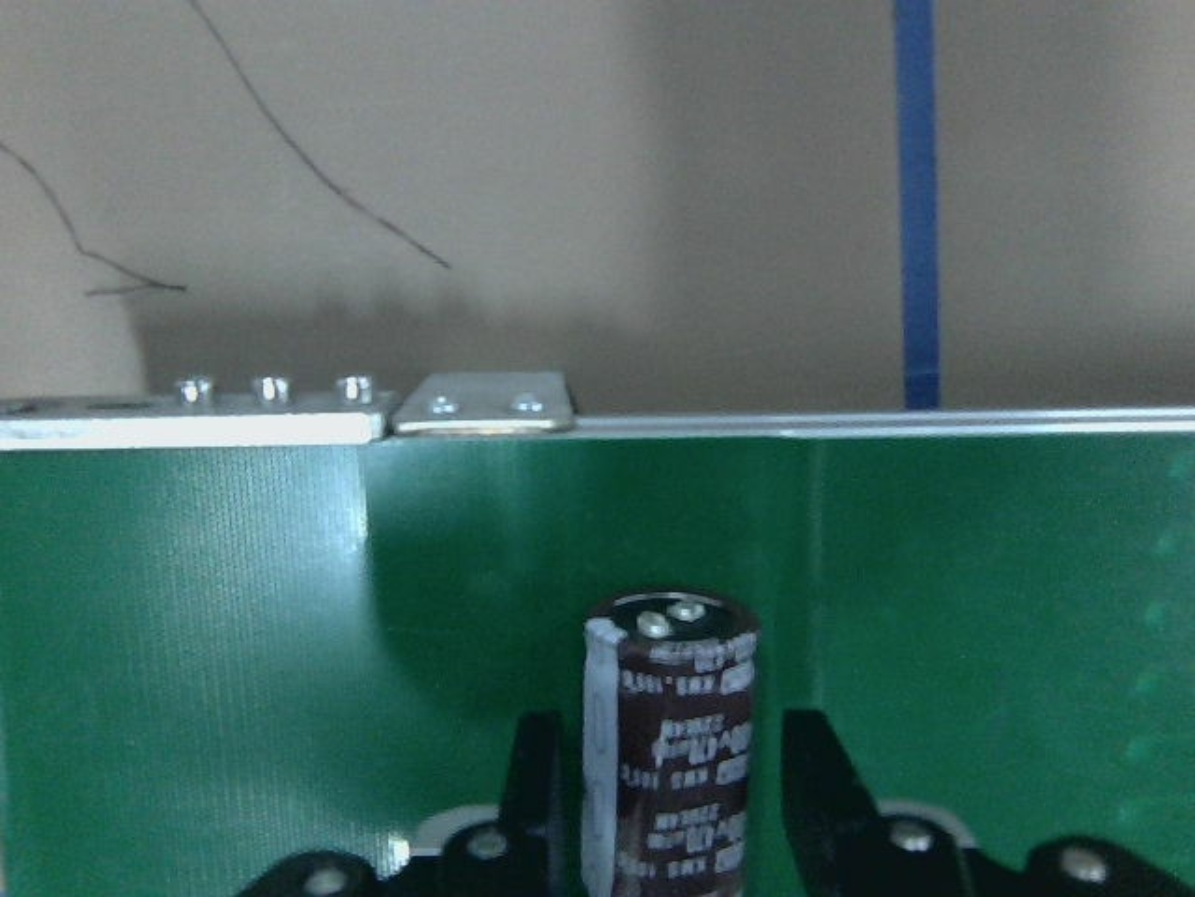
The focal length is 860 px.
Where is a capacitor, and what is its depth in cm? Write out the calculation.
Position in the image: (669, 654)
Endpoints: (585, 743), (749, 746)
Size in pixels = √((749 - 585)² + (746 - 743)²) = 164 px
Real size ≈ 2.8 cm
Distance = focal length × real size / size in pixels = 860 × 2.8 / 164 = 14.7 cm
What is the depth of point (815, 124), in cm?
21.8
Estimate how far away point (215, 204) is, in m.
0.211
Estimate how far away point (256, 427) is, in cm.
15.0
